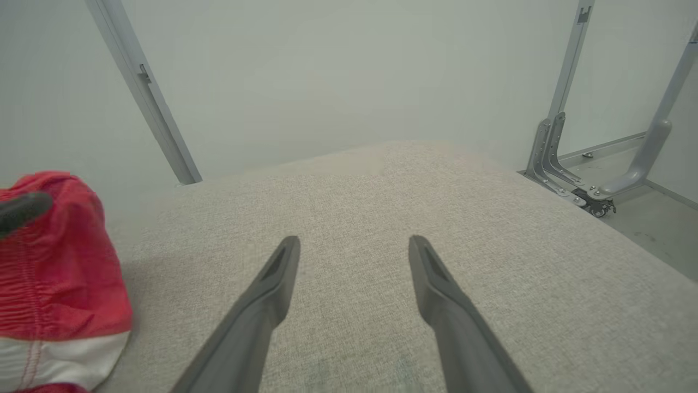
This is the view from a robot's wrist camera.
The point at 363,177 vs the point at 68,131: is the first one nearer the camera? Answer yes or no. Yes.
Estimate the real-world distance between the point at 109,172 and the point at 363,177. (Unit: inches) 25
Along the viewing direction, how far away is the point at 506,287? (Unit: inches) 7
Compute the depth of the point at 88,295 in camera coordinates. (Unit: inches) 6
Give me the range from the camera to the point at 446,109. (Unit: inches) 28
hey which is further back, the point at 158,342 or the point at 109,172 point at 109,172
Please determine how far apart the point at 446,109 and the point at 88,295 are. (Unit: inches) 30
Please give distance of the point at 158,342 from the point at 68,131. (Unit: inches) 26
